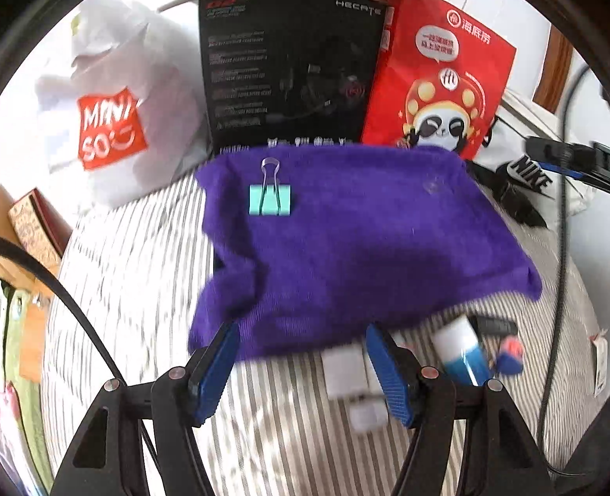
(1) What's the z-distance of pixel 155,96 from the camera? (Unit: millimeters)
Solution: around 160 millimeters
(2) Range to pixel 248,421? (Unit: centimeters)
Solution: around 13.2 centimeters
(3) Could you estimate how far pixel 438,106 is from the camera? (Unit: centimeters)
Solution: around 25.8 centimeters
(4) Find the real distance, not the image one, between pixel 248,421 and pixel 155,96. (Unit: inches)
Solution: around 11.3 inches
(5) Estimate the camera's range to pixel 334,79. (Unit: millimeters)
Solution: around 241 millimeters
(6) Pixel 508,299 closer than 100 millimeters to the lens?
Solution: no
